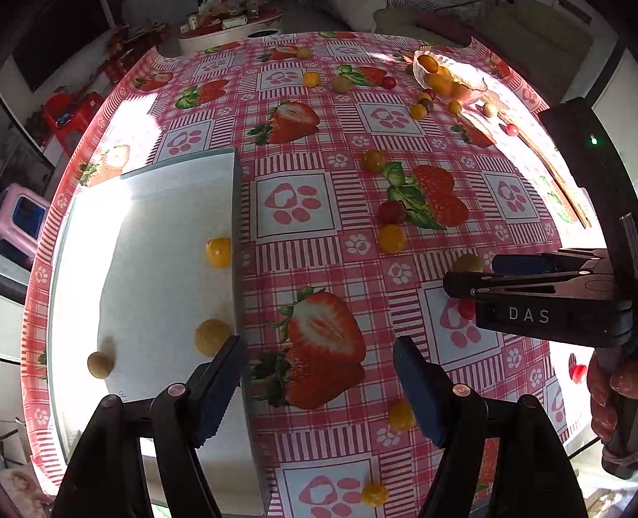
The spot at (220, 107) has a depth from the camera of 28.0cm.
From where the picture was taken, the spot at (279, 167) is about 23.1cm away.
From the lens, the spot at (191, 417) is about 6.1cm away.
The depth of the spot at (215, 288) is 18.2cm.
Between the spot at (474, 128) and the spot at (465, 249), the one that comes first in depth is the spot at (465, 249).
The estimated depth of the spot at (209, 190) from the camera is 21.9cm.
The spot at (474, 128) lies at a distance from the spot at (220, 107) of about 35.4cm.
Straight-line distance, the spot at (465, 249) to the spot at (191, 417): 23.1cm.
